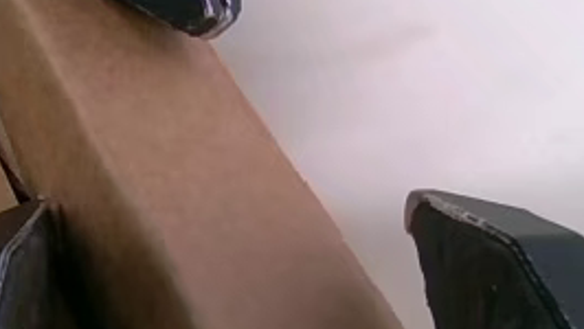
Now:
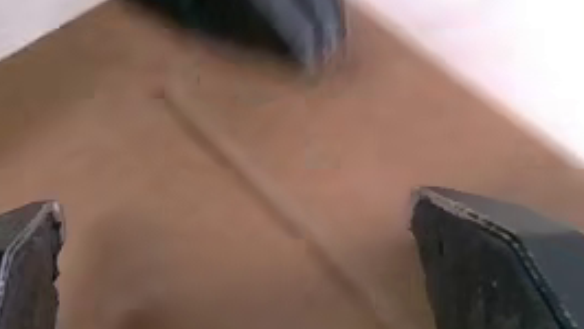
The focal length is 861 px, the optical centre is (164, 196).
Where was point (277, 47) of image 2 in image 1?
moved
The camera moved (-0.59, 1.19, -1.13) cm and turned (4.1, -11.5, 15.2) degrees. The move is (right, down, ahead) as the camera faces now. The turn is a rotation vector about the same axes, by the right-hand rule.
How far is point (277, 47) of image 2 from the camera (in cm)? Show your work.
Same point in image 1: it moved, so can't triangulate
Depth ≈ 12.5 cm
